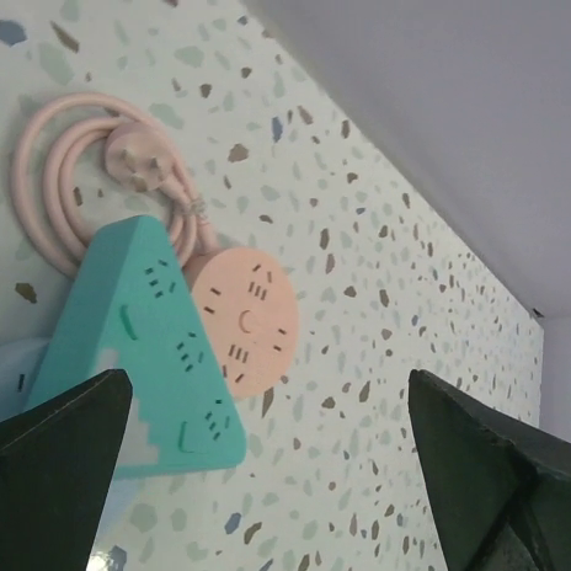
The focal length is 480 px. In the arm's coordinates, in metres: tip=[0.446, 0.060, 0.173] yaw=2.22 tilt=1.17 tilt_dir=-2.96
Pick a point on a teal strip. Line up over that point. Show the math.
Teal strip: at (156, 351)
Going straight down, the gripper lands at: (59, 370)
Error right in the picture ~ 0.021 m
Error up in the picture ~ 0.009 m
Picture right, in the arm's axes = (cos(yaw), sin(yaw)) = (cos(2.22), sin(2.22)) = (-0.605, 0.797)
Picture up, in the arm's axes = (-sin(yaw), cos(yaw)) = (-0.797, -0.605)
Move = error right * picture right + error up * picture up = 0.021 * (-0.605, 0.797) + 0.009 * (-0.797, -0.605) = (-0.020, 0.011) m
Target = tip + move = (0.446, 0.060) + (-0.020, 0.011) = (0.426, 0.071) m
Distance to move = sqrt((-0.020)**2 + 0.011**2) = 0.023 m
Already lined up (within 0.02 m)? 0.023 >= 0.02, so no
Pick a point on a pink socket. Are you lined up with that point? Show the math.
Pink socket: at (246, 320)
Going straight down, the gripper lands at: (59, 370)
Error right in the picture ~ 0.107 m
Error up in the picture ~ 0.032 m
Picture right, in the arm's axes = (cos(yaw), sin(yaw)) = (cos(2.22), sin(2.22)) = (-0.605, 0.797)
Picture up, in the arm's axes = (-sin(yaw), cos(yaw)) = (-0.797, -0.605)
Move = error right * picture right + error up * picture up = 0.107 * (-0.605, 0.797) + 0.032 * (-0.797, -0.605) = (-0.090, 0.066) m
Target = tip + move = (0.446, 0.060) + (-0.090, 0.066) = (0.356, 0.126) m
Distance to move = sqrt((-0.090)**2 + 0.066**2) = 0.112 m
Lined up (within 0.02 m)? 0.112 >= 0.02, so no
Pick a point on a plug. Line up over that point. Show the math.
Plug: at (137, 150)
Going straight down, the gripper lands at: (59, 370)
Error right in the picture ~ 0.022 m
Error up in the picture ~ 0.120 m
Picture right, in the arm's axes = (cos(yaw), sin(yaw)) = (cos(2.22), sin(2.22)) = (-0.605, 0.797)
Picture up, in the arm's axes = (-sin(yaw), cos(yaw)) = (-0.797, -0.605)
Move = error right * picture right + error up * picture up = 0.022 * (-0.605, 0.797) + 0.120 * (-0.797, -0.605) = (-0.109, -0.055) m
Target = tip + move = (0.446, 0.060) + (-0.109, -0.055) = (0.337, 0.005) m
Distance to move = sqrt((-0.109)**2 + (-0.055)**2) = 0.122 m
Already lined up (within 0.02 m)? 0.122 >= 0.02, so no
